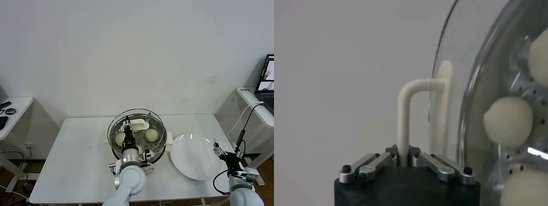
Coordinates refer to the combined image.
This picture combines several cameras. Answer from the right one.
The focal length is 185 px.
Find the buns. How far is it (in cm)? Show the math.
Position in the image: (508, 121)
Edges: (494, 141), (525, 101)
Size in pixels = √((525 - 494)² + (141 - 101)²) = 51 px
Actual size ≈ 7.0 cm
Distance = focal length · actual size / size in pixels = 185 · 7.0 / 51 = 25.4 cm
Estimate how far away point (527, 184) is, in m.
0.191
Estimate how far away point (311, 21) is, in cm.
49.0
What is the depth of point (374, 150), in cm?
57.3
